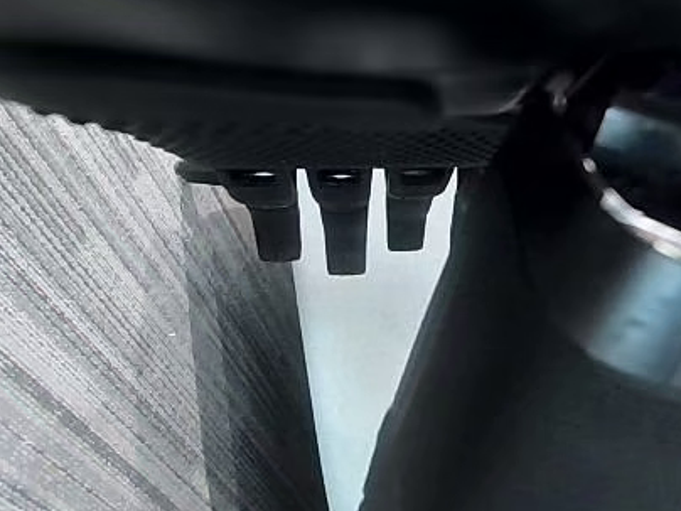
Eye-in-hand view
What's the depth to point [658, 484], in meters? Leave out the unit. 0.059
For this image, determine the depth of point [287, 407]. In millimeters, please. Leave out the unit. 676
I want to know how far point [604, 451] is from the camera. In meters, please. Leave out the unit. 0.059
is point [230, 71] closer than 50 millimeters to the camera no
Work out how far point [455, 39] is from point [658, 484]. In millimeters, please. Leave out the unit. 57
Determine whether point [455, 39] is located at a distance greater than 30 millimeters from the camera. yes
